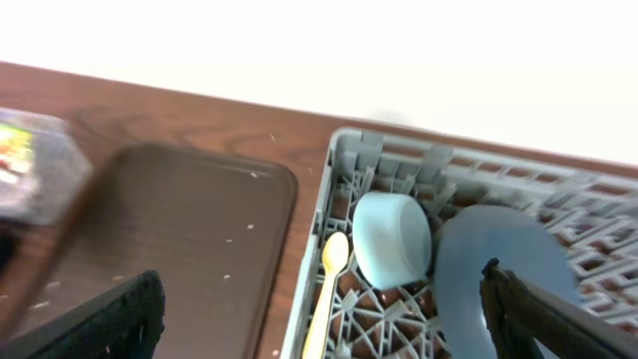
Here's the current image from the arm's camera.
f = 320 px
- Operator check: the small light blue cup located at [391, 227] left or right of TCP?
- Easy: right.
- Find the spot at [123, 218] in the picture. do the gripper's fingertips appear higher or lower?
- In the picture, the gripper's fingertips appear lower than the spot at [123, 218].
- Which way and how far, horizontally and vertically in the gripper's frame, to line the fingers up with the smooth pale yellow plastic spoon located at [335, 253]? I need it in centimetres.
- To center the smooth pale yellow plastic spoon located at [335, 253] on the tool axis, the gripper moves 2.3 centimetres to the right and 19.3 centimetres down.
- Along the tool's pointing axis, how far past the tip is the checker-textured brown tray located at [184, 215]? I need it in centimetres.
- 33.6 centimetres ahead.
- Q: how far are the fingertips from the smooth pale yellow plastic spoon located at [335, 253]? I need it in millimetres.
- 334 millimetres, roughly.
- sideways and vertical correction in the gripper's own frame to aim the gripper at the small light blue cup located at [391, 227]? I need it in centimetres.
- The alignment correction needed for the small light blue cup located at [391, 227] in gripper coordinates is 8.0 centimetres to the right and 12.3 centimetres down.
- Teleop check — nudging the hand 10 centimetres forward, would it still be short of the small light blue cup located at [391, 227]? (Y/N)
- Y
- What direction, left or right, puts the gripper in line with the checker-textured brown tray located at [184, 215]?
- For the checker-textured brown tray located at [184, 215], it's left.
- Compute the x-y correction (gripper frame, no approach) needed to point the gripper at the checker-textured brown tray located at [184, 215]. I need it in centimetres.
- To line the gripper up with the checker-textured brown tray located at [184, 215] in its own frame, it should move 19.5 centimetres to the left and 17.7 centimetres down.
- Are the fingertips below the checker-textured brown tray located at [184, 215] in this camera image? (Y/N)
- Y.
